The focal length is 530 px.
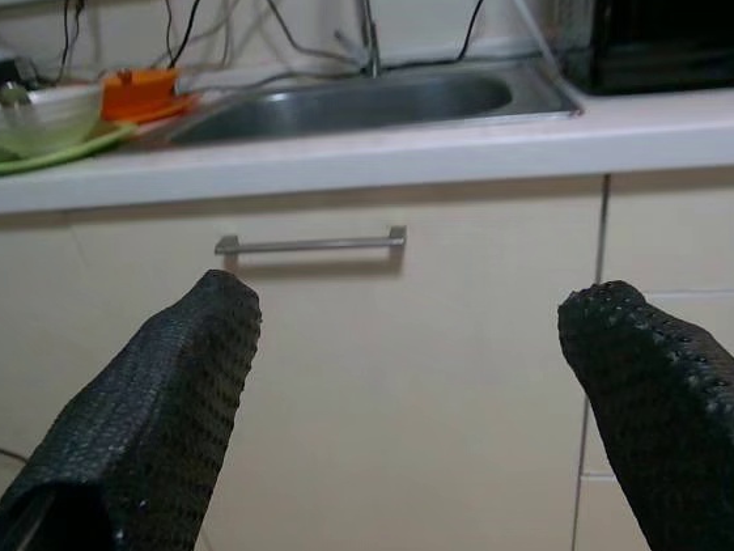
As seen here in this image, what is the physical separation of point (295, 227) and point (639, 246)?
0.326 meters

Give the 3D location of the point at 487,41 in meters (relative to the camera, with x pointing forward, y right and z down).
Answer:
(0.883, 0.206, -0.400)

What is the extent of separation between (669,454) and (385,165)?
0.413 metres

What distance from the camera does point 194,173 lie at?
0.501 meters

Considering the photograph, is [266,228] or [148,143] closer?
[266,228]

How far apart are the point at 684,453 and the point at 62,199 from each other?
607 mm

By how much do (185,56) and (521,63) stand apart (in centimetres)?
62.5

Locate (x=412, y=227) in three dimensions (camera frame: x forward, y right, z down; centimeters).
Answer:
(50.3, 4.4, -4.6)

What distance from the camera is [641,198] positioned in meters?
0.454

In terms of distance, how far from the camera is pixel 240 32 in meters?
0.958

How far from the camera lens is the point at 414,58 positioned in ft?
3.005

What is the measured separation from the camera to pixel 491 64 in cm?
83.7

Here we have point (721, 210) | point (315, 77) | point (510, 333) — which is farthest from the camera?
point (315, 77)

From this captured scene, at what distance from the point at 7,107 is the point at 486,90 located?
602 mm

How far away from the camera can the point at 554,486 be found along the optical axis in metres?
0.654

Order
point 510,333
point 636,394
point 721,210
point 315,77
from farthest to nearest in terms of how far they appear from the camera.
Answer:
point 315,77
point 510,333
point 721,210
point 636,394

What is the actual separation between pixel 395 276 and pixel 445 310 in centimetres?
6.4

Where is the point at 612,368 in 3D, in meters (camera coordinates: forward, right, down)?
(0.085, 0.040, 0.015)

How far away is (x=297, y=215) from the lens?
515 millimetres

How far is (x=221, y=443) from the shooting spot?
83mm

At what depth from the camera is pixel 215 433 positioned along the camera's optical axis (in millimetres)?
80

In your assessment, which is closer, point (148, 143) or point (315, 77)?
point (148, 143)
